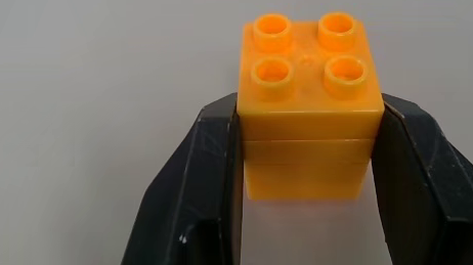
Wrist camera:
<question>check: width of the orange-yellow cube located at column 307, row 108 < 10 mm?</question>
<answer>No</answer>
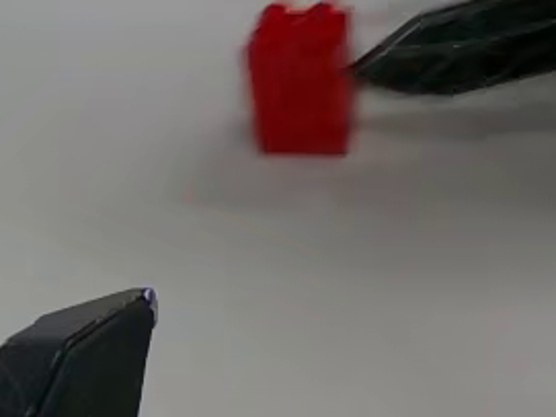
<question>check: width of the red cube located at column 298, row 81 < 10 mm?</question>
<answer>No</answer>
